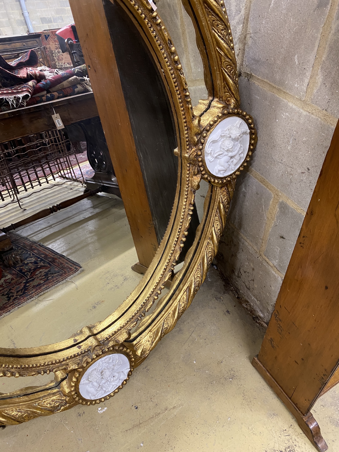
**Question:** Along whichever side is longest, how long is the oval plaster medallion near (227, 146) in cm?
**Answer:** 14

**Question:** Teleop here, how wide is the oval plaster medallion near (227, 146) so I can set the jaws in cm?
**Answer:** 9

